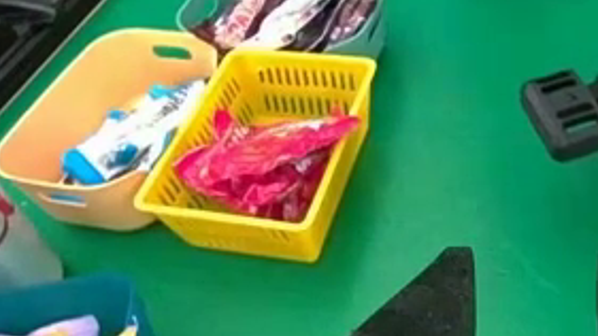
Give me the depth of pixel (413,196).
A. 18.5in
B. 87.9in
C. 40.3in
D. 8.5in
A. 18.5in
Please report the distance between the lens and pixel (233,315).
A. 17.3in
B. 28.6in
A. 17.3in
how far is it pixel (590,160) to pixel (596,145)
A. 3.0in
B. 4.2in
B. 4.2in
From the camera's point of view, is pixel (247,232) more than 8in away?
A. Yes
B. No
A. Yes
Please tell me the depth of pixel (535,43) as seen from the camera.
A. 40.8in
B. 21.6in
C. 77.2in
B. 21.6in
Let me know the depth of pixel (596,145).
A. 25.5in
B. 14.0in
B. 14.0in
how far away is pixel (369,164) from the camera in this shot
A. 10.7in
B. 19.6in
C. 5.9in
B. 19.6in
